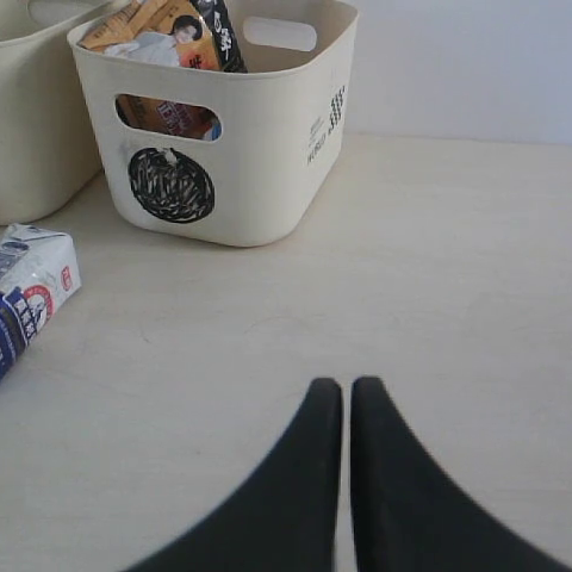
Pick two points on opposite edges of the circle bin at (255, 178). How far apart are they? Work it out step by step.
Actual size ~ 21.6 cm
Opposite edges: (92, 123), (343, 123)
Size in pixels = 343 - 92 = 251 px
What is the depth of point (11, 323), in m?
0.335
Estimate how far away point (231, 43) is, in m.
0.500
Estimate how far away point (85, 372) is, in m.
0.350
